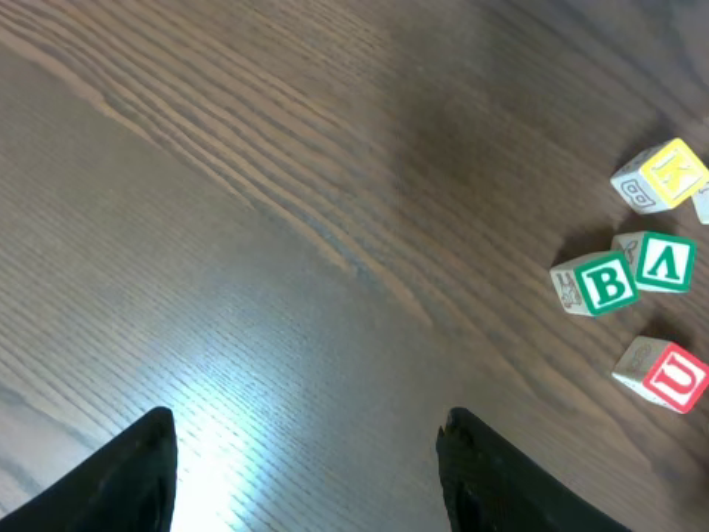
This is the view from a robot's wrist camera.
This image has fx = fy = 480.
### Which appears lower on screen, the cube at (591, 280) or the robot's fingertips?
The robot's fingertips.

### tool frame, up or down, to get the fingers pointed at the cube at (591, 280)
down

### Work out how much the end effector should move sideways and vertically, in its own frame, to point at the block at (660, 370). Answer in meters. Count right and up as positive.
0.202, -0.099

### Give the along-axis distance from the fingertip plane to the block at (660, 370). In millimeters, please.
145

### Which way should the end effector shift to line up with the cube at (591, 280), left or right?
right

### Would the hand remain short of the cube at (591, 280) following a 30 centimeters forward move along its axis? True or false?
False.

